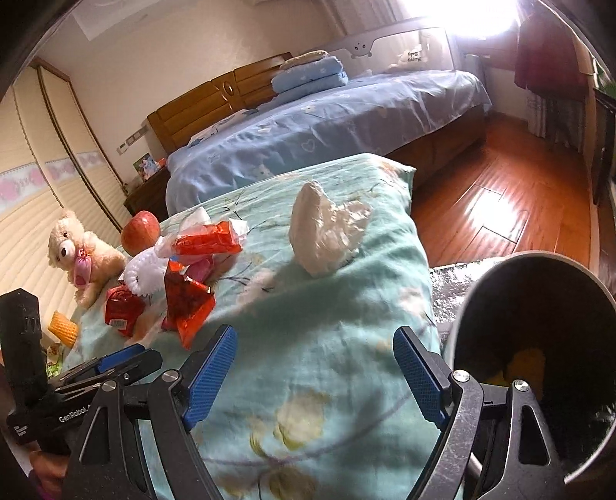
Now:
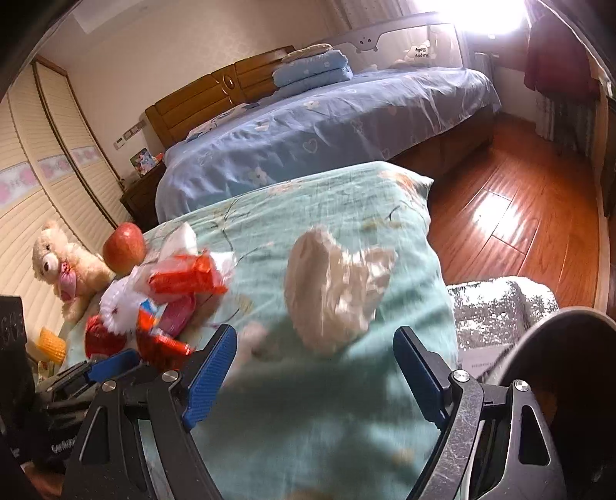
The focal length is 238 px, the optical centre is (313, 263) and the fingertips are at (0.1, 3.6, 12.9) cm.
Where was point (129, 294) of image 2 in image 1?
[154, 261]
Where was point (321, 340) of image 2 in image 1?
[317, 262]
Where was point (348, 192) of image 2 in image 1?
[339, 176]
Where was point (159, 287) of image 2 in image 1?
[184, 248]
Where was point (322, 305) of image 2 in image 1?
[317, 237]
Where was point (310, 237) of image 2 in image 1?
[307, 186]
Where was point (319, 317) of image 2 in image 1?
[315, 244]
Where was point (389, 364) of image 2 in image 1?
[370, 281]
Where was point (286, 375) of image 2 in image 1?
[290, 296]
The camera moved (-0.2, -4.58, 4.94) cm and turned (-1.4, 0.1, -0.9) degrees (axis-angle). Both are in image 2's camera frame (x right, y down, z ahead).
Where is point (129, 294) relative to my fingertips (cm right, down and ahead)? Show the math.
Same point in image 1: (154, 261)
Lens distortion: too large to triangulate
Depth ≈ 19.8 cm
Right of the camera ≈ -19.7 cm
Down from the camera ≈ 3.3 cm
From the fingertips = (right, down, depth) - fingertips = (-19.7, 3.3, 19.8) - (0.1, 3.6, 12.9) = (-19.8, -0.3, 6.9) cm
Is that point where the fingertips would close? no
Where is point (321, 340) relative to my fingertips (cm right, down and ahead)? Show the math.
Same point in image 1: (317, 262)
Lens distortion: small
Corrected for the turn = (317, 262) rotated by (1.4, -0.1, 0.9) degrees = (317, 256)
Disparity in y = 256 - 340 = -84 px
Pixels from centre = 256 - 263 = -7 px
Depth = (focal length · move down - pixels from centre · move ahead) / disparity = (238 · (-4.58) - (-7) · 4.94) / (-84) = (-1090.04 - (-34.58)) / (-84) = -1055.46 / (-84) = 12.6 cm
Right of the camera = (x - centre x) · depth / focal length = (321 - 313) · 12.6 / 238 = 0.4 cm
Down from the camera = (y - centre y) · depth / focal length = (340 - 263) · 12.6 / 238 = 4.1 cm
From the fingertips = (right, down, depth) - fingertips = (0.4, 4.1, 12.6) - (0.1, 3.6, 12.9) = (0.3, 0.5, -0.3) cm
Is that point where the fingertips would close? yes
